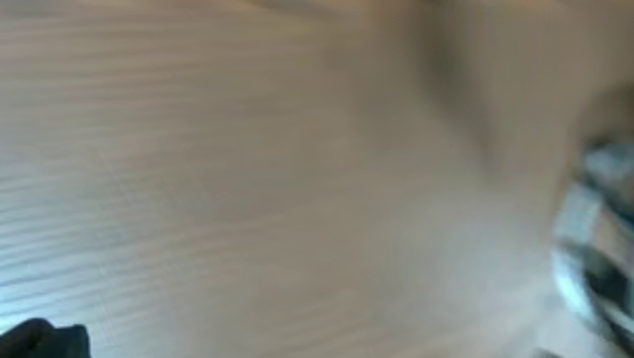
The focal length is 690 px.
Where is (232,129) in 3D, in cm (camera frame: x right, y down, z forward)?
(-3.0, -1.8, 25.3)

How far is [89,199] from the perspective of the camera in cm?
22.7

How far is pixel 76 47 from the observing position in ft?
0.692

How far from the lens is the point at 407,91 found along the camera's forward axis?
0.303m

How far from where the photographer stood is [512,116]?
0.356m

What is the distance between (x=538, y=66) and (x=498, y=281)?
12.2cm

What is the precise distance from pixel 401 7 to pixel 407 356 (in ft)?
0.570

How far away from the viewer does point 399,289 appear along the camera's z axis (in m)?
0.333

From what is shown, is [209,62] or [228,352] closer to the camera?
[209,62]

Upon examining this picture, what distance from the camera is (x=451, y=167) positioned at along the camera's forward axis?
334 mm

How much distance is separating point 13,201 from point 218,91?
0.244 ft

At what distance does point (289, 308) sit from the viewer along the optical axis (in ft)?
0.959

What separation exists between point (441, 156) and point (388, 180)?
35 millimetres

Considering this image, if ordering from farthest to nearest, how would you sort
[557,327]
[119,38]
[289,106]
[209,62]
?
[557,327]
[289,106]
[209,62]
[119,38]

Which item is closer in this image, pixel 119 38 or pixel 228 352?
pixel 119 38

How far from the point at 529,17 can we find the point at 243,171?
18.1 cm

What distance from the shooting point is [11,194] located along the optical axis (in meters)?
0.212

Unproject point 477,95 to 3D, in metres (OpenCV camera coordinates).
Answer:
(0.080, -0.041, 0.333)

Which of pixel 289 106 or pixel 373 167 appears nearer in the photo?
pixel 289 106

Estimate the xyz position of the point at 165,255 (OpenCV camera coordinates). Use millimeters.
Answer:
(-53, 27, 250)

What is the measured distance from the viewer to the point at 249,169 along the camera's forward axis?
0.860 ft

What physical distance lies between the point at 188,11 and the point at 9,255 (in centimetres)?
9.4

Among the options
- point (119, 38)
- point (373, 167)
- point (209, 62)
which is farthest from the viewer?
point (373, 167)
